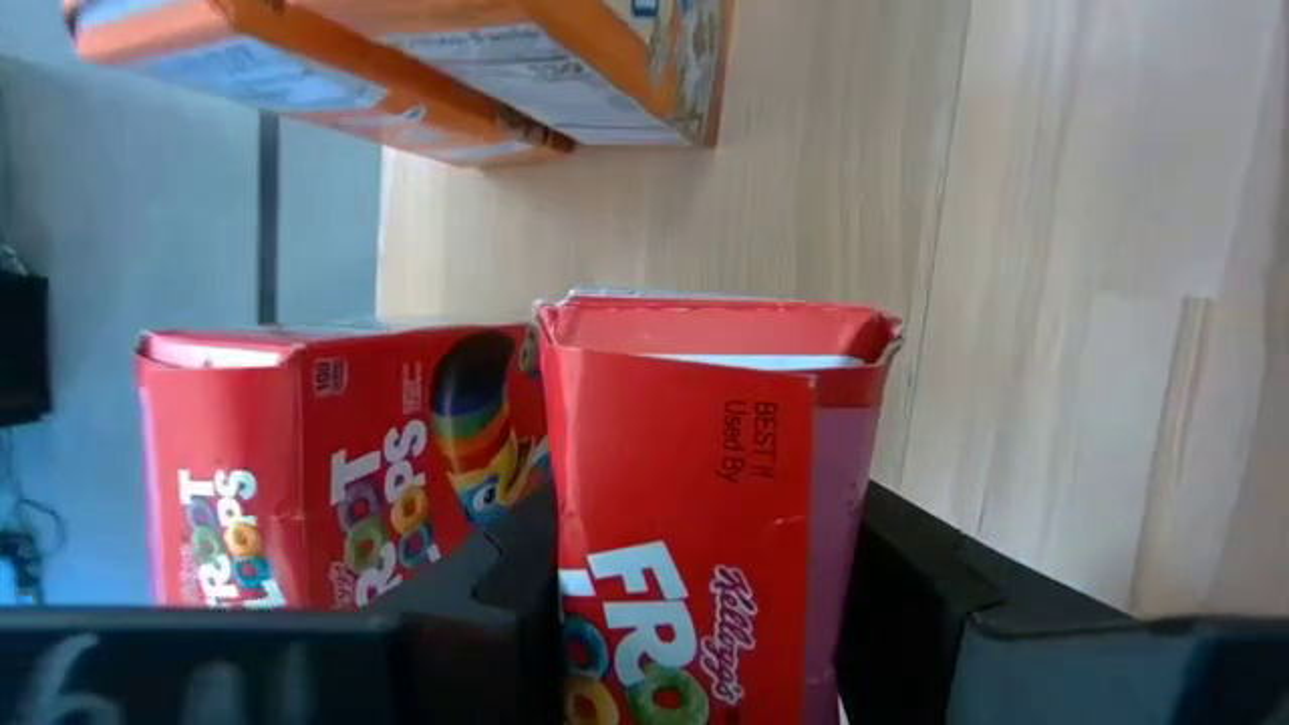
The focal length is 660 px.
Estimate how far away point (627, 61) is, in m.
0.13
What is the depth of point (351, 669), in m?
0.04
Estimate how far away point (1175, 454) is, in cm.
28.3
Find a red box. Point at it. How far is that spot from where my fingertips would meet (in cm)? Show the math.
Where the fingertips would meet: at (709, 482), depth ≈ 11.0 cm
Red box: at (705, 528), depth ≈ 6.3 cm
Forward = object depth - fingertip depth = 6.3 - 11.0 = -4.7 cm
Right of the fingertips ≈ -0.5 cm
Down from the fingertips ≈ -0.3 cm
Total distance = sqrt(forward^2 + right^2 + down^2) = sqrt((-4.7)^2 + (-0.5)^2 + (-0.3)^2) = 4.7 cm
